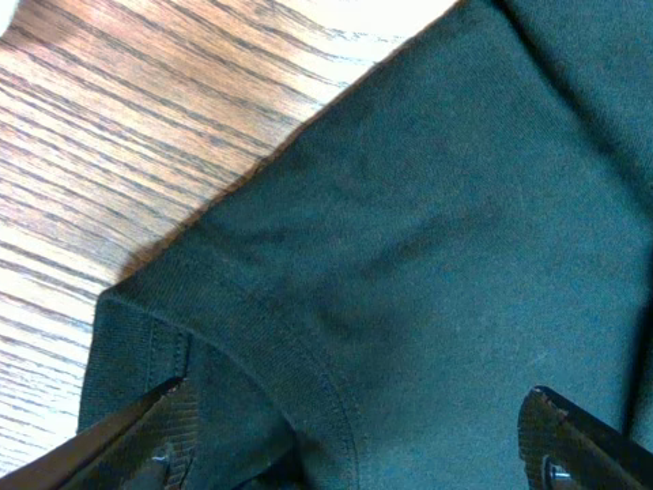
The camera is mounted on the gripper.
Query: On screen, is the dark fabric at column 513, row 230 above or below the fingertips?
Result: above
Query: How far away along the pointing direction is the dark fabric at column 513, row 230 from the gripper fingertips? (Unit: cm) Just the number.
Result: 6.7
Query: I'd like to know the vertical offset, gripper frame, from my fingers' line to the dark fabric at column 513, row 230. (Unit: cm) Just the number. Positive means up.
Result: 1.1
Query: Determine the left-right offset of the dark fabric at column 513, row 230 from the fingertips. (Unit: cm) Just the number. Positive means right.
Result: 5.2
